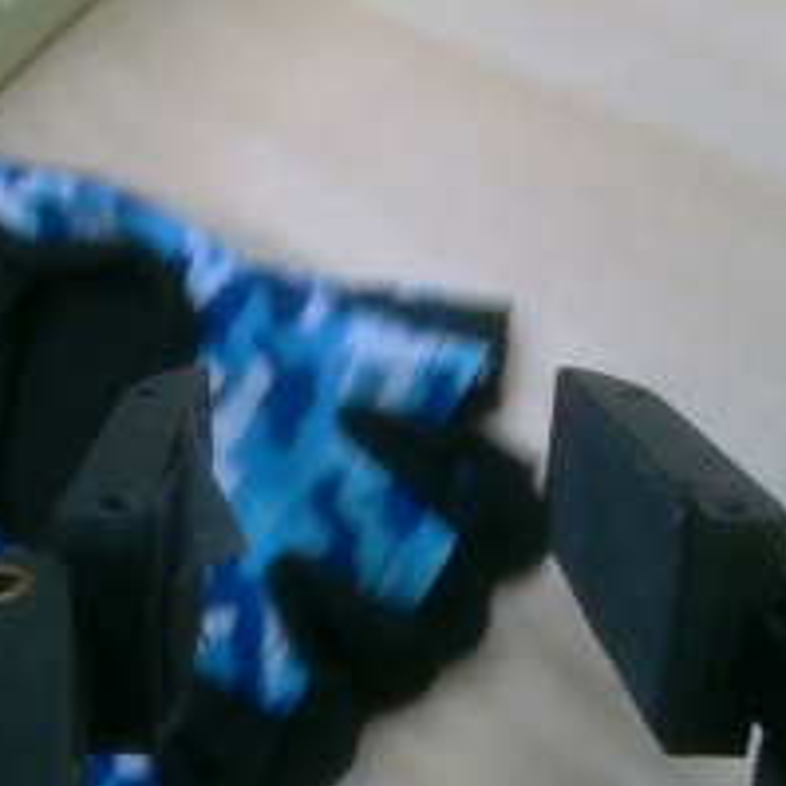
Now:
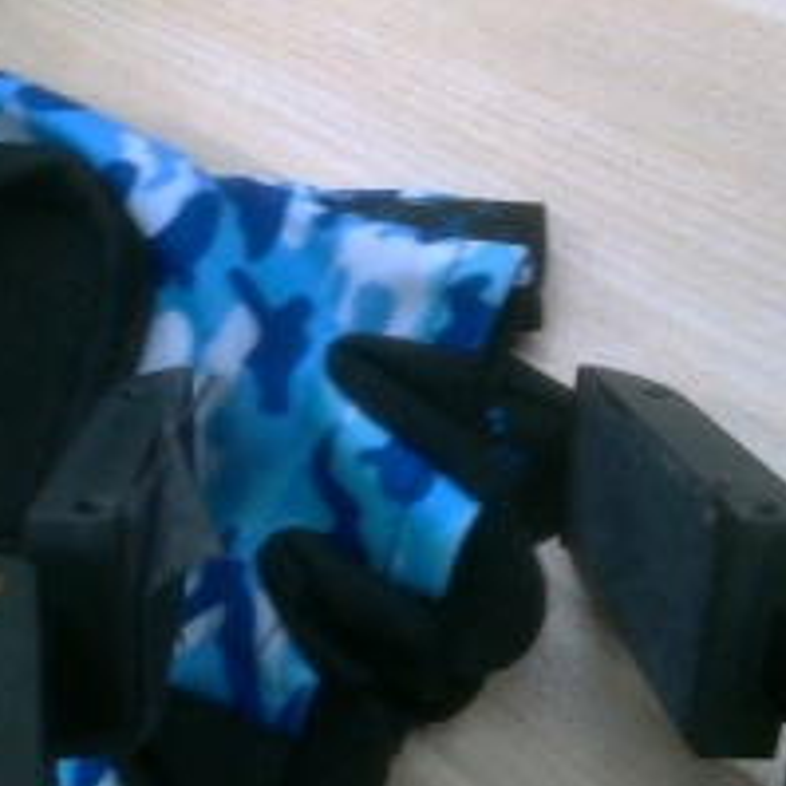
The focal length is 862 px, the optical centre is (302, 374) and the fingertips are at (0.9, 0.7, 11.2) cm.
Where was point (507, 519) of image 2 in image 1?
[472, 552]
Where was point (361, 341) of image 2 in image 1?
[360, 408]
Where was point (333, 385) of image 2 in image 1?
[343, 432]
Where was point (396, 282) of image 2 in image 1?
[390, 361]
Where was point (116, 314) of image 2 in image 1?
[166, 363]
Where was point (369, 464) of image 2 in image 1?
[373, 498]
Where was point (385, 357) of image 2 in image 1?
[377, 419]
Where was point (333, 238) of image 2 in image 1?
[344, 319]
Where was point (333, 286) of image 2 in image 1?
[340, 358]
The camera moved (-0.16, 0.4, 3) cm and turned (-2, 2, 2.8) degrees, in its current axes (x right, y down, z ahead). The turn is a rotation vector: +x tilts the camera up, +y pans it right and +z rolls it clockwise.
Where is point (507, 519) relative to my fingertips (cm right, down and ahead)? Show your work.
In image 1: (472, 552)
Lens distortion: small
Corrected for the turn = (472, 552) rotated by (2, -2, -2.8) degrees = (448, 512)
Parallax in x = 448 - 507 = -59 px
Pixels from centre = 448 - 302 = 146 px
Depth = (focal length * move right - pixels from centre * move ahead) / parallax = (862 * (-0.16) - 146 * 3) / (-59) = (-137.92 - 438) / (-59) = -575.92 / (-59) = 9.8 cm
Right of the camera = (x - centre x) * depth / focal length = (507 - 302) * 9.8 / 862 = 2.3 cm
Down from the camera = (y - centre y) * depth / focal length = (519 - 374) * 9.8 / 862 = 1.6 cm
Offset = (right, down, depth) - fingertips = (2.3, 1.6, 9.8) - (0.9, 0.7, 11.2) = (1.4, 0.9, -1.4) cm
Would closing now pinch that exact spot? yes
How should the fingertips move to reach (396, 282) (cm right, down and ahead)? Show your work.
In image 1: (390, 361)
Lens distortion: small
Corrected for the turn = (390, 361) rotated by (2, -2, -2.8) degrees = (358, 327)
Parallax in y = 327 - 282 = 45 px
Pixels from centre = 327 - 374 = -47 px
Depth = (focal length * move down - pixels from centre * move ahead) / parallax = (862 * 0.4 - (-47) * 3) / 45 = (344.8 - (-141)) / 45 = 485.8 / 45 = 10.8 cm
Right of the camera = (x - centre x) * depth / focal length = (396 - 302) * 10.8 / 862 = 1.2 cm
Down from the camera = (y - centre y) * depth / focal length = (282 - 374) * 10.8 / 862 = -1.2 cm
Offset = (right, down, depth) - fingertips = (1.2, -1.2, 10.8) - (0.9, 0.7, 11.2) = (0.3, -1.9, -0.4) cm
Would closing now pinch that exact spot? no
